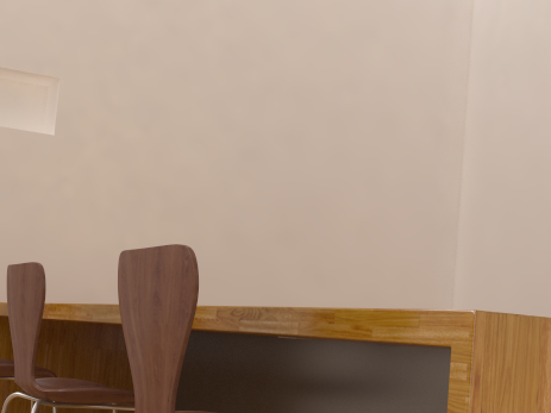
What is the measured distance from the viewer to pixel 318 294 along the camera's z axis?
211 inches

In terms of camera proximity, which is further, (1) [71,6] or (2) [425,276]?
(2) [425,276]

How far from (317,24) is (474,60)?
0.97 meters

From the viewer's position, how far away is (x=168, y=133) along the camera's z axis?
507 cm

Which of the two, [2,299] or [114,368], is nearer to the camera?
[114,368]

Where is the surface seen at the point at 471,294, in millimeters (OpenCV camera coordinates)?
(1048, 470, 5563)

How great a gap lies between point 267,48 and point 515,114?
1.33m

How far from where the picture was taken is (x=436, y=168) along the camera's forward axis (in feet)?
18.8

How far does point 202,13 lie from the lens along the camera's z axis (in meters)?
5.20

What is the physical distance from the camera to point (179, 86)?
512 cm

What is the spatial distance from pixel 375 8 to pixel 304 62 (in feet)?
1.77

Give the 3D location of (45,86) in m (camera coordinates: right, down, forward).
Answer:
(-1.07, -0.56, 5.06)

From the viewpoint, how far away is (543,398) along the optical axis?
1371 mm

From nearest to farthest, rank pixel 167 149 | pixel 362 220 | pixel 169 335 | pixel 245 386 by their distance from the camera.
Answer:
pixel 169 335 → pixel 245 386 → pixel 167 149 → pixel 362 220

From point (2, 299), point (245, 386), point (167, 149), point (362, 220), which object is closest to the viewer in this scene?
point (245, 386)

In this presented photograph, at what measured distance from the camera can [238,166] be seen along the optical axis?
5216 millimetres

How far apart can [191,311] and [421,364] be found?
3.92 feet

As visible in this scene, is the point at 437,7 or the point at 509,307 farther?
the point at 437,7

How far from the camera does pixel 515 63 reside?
5483 mm

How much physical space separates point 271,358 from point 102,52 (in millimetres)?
2043

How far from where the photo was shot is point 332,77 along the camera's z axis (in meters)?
5.48

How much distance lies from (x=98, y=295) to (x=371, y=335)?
345 cm

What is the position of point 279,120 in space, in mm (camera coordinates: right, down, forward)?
(21, -429, 5331)
